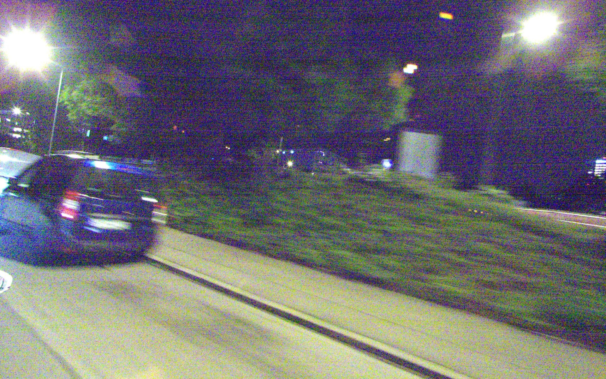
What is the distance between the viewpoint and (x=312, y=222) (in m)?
9.52

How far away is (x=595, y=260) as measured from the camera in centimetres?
632

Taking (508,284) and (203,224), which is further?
(203,224)

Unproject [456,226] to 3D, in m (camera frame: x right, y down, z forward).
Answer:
(4.03, 0.72, 8.26)

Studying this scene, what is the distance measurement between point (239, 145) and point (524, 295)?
171 ft

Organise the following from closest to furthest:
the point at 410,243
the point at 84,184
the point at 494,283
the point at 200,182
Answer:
the point at 84,184
the point at 494,283
the point at 410,243
the point at 200,182

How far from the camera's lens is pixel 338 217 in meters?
9.25

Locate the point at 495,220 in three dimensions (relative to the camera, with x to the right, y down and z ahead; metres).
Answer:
(5.09, 0.57, 8.31)

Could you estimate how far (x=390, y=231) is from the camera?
8112 millimetres

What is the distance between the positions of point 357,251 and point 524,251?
367cm

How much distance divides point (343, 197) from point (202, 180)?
248 inches

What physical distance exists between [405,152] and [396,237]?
17.5ft

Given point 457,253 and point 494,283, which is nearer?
point 494,283

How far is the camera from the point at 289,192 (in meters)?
11.9

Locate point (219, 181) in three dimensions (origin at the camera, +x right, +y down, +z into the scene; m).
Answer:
(-3.66, -0.69, 13.46)

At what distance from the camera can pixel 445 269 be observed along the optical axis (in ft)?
21.4

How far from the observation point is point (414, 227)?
27.8 feet

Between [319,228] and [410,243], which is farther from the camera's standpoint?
[319,228]

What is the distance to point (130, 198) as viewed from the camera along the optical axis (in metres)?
5.35

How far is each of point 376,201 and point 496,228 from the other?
11.1 ft

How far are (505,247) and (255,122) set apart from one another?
330 inches

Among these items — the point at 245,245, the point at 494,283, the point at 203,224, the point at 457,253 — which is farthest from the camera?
the point at 203,224

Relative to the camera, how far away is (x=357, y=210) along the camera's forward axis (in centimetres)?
959
